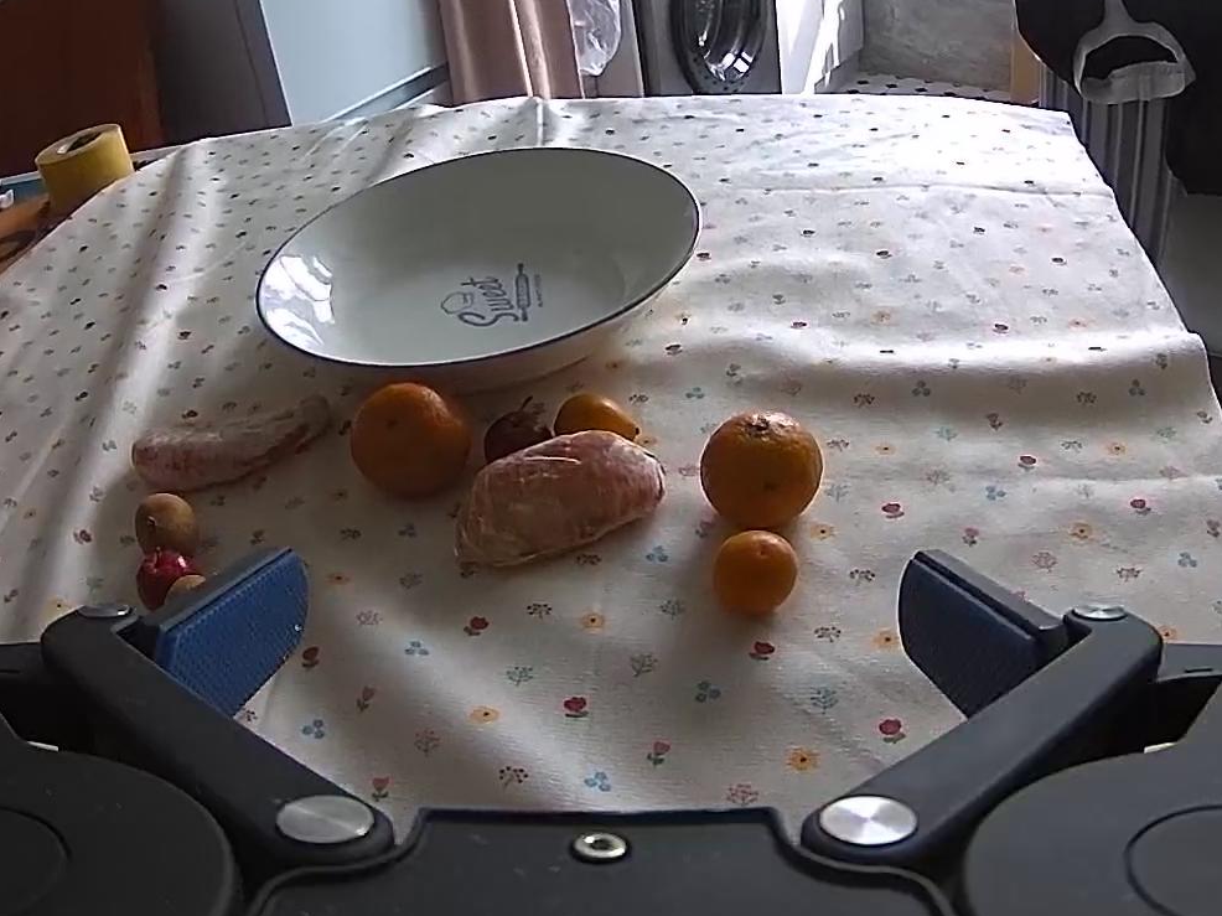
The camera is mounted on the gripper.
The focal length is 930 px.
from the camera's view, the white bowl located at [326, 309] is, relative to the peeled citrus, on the left.
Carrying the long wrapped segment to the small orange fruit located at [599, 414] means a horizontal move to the right in the frame.
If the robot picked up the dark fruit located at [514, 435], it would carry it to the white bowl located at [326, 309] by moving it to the left in the frame.
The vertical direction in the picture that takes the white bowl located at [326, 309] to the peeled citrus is down.
